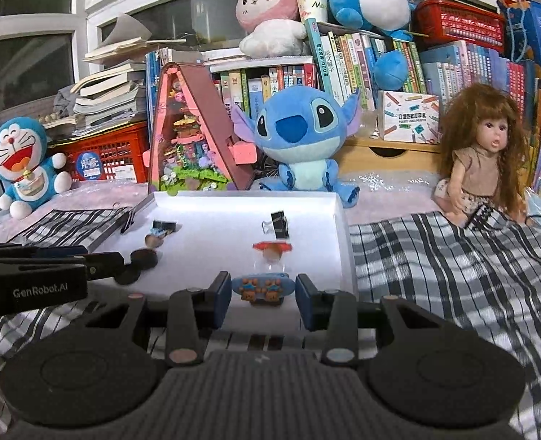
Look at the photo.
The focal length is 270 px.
Point (293, 177) and point (370, 231): which of them is farther from the lens?
Answer: point (293, 177)
Which is closest to the camera between point (474, 98) and point (461, 287)?
Answer: point (461, 287)
Taking 50 cm as the threshold, is point (62, 320) beyond it from the camera?
Answer: nope
Do you think point (435, 281) or point (166, 272) is closer to the camera?
Answer: point (435, 281)
How distant is point (293, 177) from point (461, 287) in cm? Roughly is fine. Just the number.
Answer: 29
